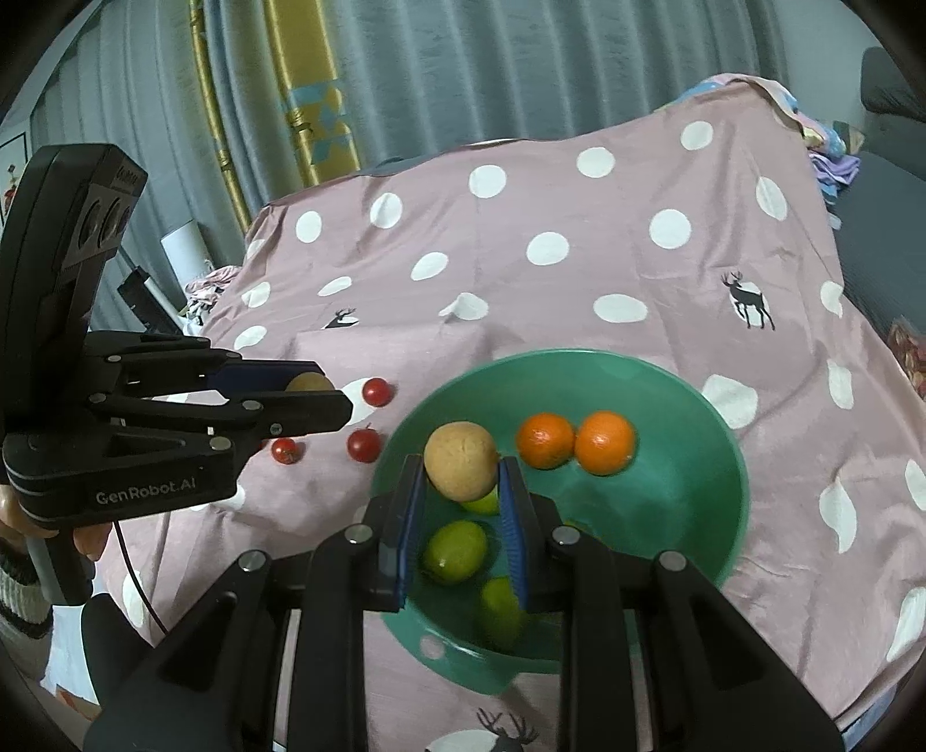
Ranking the paler tan round fruit at <461, 455> and the smaller green fruit at <455, 555> by distance from the camera, which comes out farther? Tell me briefly.
=> My answer is the smaller green fruit.
Quick check: width of the paler tan round fruit at <461, 455> (millimetres)? Tell me briefly.
=> Around 24 mm across.
If I'm looking through this camera, how far away is the brighter orange at <606, 437> (millimetres)? Tell me briefly.
=> Approximately 225 mm.
